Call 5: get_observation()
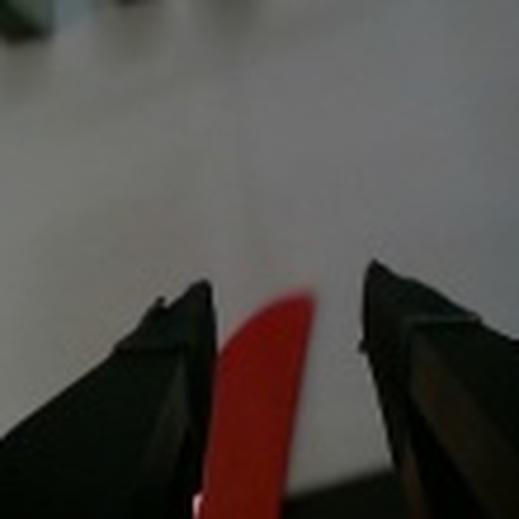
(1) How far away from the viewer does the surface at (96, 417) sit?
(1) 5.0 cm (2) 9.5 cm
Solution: (2)
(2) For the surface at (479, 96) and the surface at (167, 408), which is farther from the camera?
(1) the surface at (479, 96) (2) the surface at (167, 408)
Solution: (1)
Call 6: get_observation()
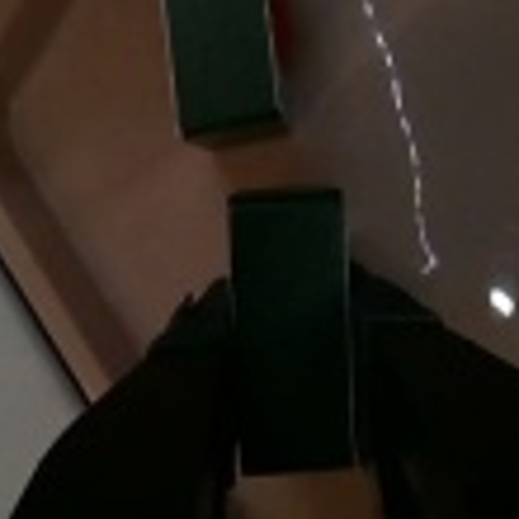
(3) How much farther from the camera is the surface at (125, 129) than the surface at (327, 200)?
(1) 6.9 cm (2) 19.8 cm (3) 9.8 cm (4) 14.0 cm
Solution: (1)
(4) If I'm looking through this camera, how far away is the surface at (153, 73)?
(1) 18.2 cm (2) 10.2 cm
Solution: (1)
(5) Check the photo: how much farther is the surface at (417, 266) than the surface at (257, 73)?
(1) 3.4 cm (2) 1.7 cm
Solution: (1)
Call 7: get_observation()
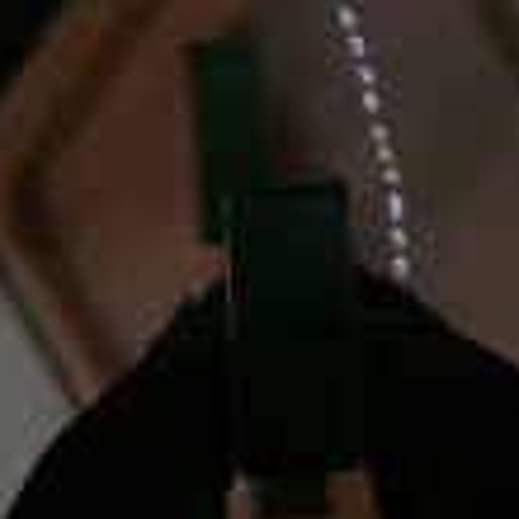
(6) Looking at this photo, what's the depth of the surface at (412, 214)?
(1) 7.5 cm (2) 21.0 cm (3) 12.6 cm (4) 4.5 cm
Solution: (2)
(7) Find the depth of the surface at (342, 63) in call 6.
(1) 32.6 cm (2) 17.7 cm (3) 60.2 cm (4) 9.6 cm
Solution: (2)
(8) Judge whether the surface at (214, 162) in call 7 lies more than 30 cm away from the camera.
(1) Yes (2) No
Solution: (2)
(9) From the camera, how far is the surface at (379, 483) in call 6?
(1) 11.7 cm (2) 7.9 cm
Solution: (1)
